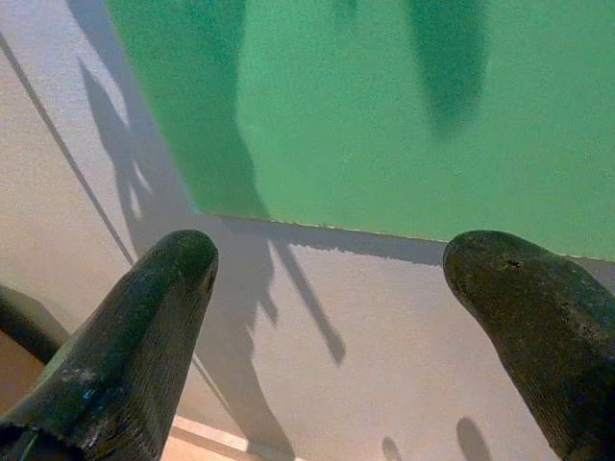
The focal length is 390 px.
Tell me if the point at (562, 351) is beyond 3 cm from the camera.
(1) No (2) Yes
(2)
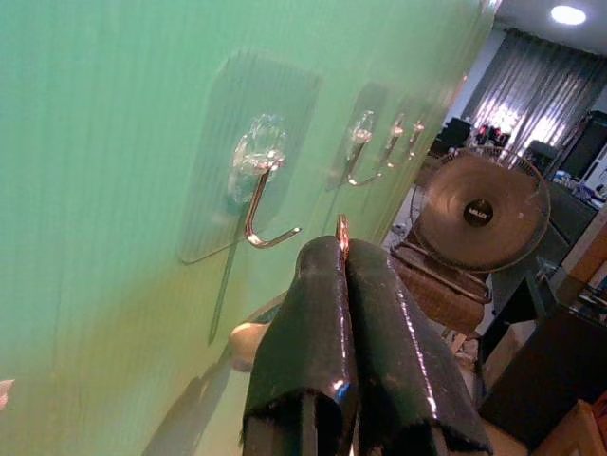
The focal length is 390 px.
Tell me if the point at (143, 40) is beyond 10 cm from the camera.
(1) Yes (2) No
(2)
